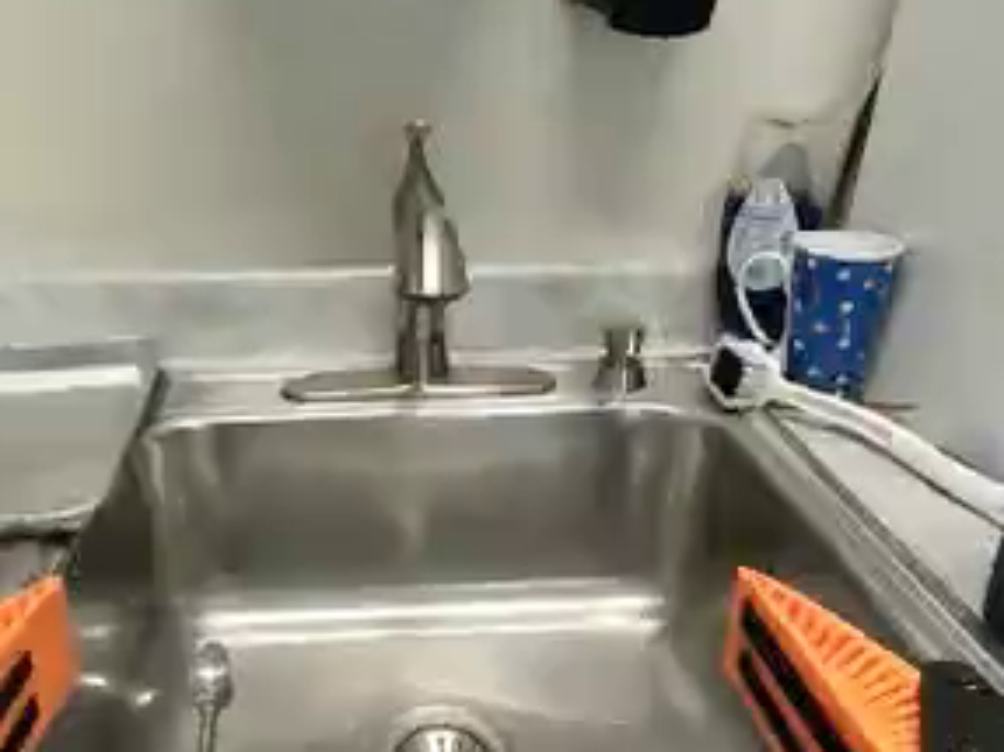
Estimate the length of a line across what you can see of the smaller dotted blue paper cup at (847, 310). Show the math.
Actual size ≈ 7.8 cm
Endpoints: (791, 295), (882, 320)
Size in the image = sqrt((882 - 791)^2 + (320 - 295)^2) = 94 px
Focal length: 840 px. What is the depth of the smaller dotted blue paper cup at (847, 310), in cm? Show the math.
Distance = focal length * actual size / size in the image = 840 * 7.8 / 94 = 69.7 cm
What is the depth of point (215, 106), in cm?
78.6
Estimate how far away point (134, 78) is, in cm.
76.9
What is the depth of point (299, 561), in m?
0.804
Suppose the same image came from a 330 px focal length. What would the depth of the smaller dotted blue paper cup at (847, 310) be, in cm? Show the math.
Distance = focal length * actual size / size in the image = 330 * 7.8 / 94 = 27.4 cm
